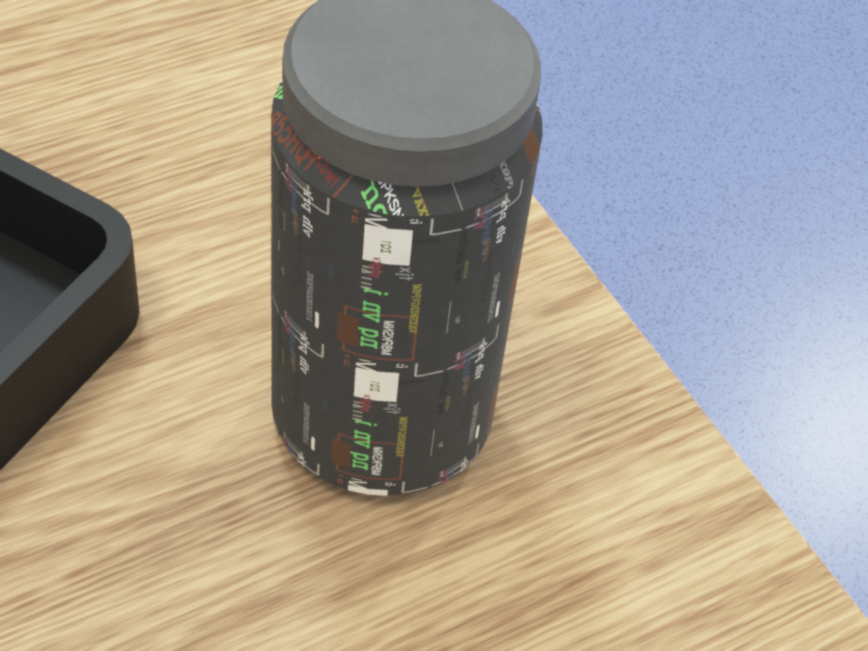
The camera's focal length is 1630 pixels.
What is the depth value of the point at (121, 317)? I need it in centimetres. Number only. 48.5
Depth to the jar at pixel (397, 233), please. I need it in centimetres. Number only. 37.5
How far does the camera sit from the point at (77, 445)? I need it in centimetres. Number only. 46.8
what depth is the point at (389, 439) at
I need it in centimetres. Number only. 43.7
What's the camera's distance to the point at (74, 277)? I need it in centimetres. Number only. 50.5
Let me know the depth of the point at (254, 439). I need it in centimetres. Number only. 47.4
